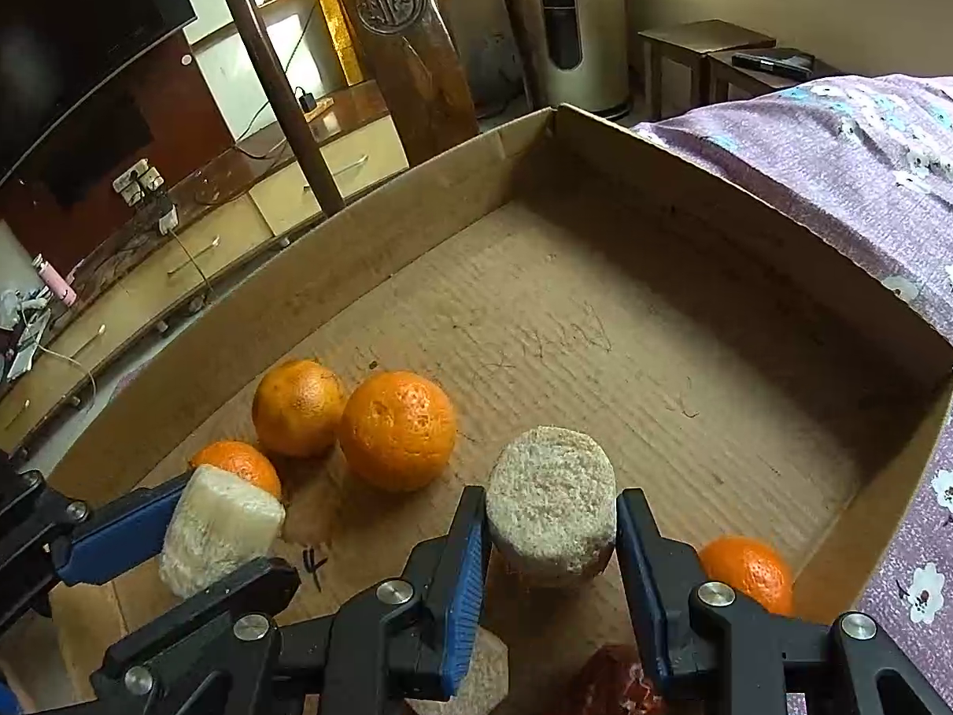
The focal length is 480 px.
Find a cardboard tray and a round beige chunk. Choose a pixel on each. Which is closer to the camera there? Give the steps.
Cardboard tray: pixel (562, 270), depth ≈ 19.3 cm
Round beige chunk: pixel (553, 483), depth ≈ 10.7 cm
Comparison: 10.7 < 19.3
Closer: round beige chunk
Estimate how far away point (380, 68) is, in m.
0.526
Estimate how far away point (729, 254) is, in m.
0.178
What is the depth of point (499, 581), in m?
0.131
